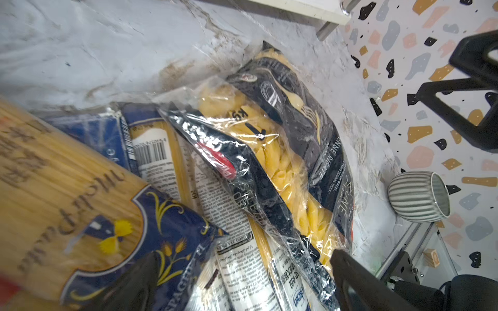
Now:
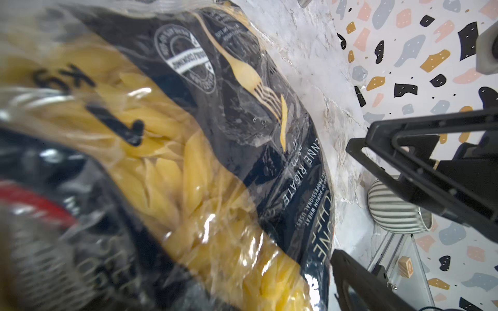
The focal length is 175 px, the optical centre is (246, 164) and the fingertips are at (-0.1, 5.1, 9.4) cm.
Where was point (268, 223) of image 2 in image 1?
[312, 188]
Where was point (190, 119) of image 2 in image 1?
[280, 127]
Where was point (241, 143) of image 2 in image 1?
[299, 139]
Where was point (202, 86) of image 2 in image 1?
[280, 111]
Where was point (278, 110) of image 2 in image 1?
[315, 120]
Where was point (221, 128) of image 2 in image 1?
[289, 131]
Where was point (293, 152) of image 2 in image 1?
[324, 146]
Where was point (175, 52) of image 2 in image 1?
[269, 96]
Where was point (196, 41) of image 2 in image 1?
[272, 86]
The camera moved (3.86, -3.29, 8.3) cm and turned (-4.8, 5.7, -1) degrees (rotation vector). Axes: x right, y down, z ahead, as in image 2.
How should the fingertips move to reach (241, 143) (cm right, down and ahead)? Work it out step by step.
Same point in image 1: (299, 139)
Lens distortion: small
With the camera's turn undone = (299, 139) rotated by (4.8, -5.7, 1) degrees = (282, 125)
Disparity in x = 282 − 241 = 41 px
Pixels from centre = 282 − 246 = 36 px
Depth = (focal length × move right − pixels from centre × move ahead) ÷ disparity = (175 × 3.86 − 36 × 8.3) ÷ 41 = (675.5 − 298.8) ÷ 41 = 376.7 ÷ 41 = 9.2 cm
Right of the camera = (x − centre x) × depth ÷ focal length = (241 − 246) × 9.2 ÷ 175 = -0.3 cm
Down from the camera = (y − centre y) × depth ÷ focal length = (143 − 164) × 9.2 ÷ 175 = -1.1 cm
Offset = (right, down, depth) − fingertips = (-0.3, -1.1, 9.2) − (-0.1, 5.1, 9.4) = (-0.2, -6.2, -0.2) cm
Between the fingers? no
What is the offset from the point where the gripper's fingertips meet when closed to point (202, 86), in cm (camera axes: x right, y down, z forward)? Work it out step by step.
Same point in image 1: (280, 111)
Lens distortion: small
With the camera's turn undone = (280, 111) rotated by (4.8, -5.7, 1) degrees = (264, 96)
Disparity in x = 264 − 202 = 62 px
Pixels from centre = 264 − 246 = 18 px
Depth = (focal length × move right − pixels from centre × move ahead) ÷ disparity = (175 × 3.86 − 18 × 8.3) ÷ 62 = (675.5 − 149.4) ÷ 62 = 526.1 ÷ 62 = 8.5 cm
Right of the camera ≈ -2.1 cm
Down from the camera ≈ -3.5 cm
Offset = (right, down, depth) − fingertips = (-2.1, -3.5, 8.5) − (-0.1, 5.1, 9.4) = (-2.0, -8.6, -0.9) cm
Between the fingers? no
